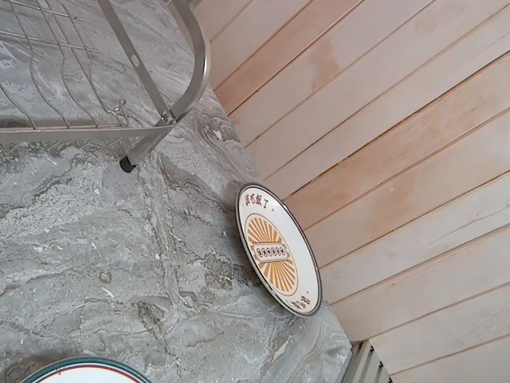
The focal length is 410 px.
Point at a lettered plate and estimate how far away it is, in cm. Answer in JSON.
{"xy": [275, 240], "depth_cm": 61.2}
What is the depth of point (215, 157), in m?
0.605
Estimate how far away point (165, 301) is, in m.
0.396
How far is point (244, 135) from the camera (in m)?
0.764
